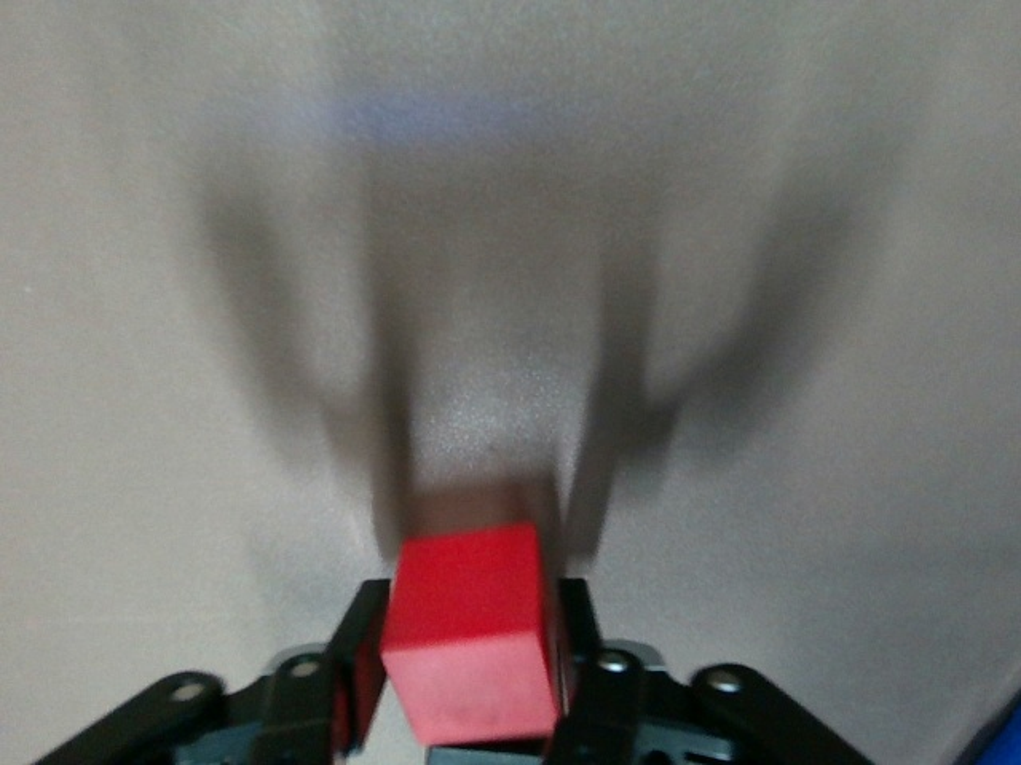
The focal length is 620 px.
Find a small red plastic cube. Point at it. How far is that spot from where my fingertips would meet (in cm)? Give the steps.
Where the fingertips would meet: pixel (473, 609), depth ≈ 16.4 cm
Small red plastic cube: pixel (466, 633), depth ≈ 13.1 cm
Ahead = object depth − fingertip depth = 13.1 − 16.4 = -3.3 cm
Right of the fingertips ≈ 0.1 cm
Down from the fingertips ≈ -0.7 cm
Distance = √(ahead² + right² + down²) = √((-3.3)² + 0.1² + (-0.7)²) = 3.4 cm
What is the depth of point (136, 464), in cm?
15.3
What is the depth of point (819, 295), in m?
0.128
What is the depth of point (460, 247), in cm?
12.3
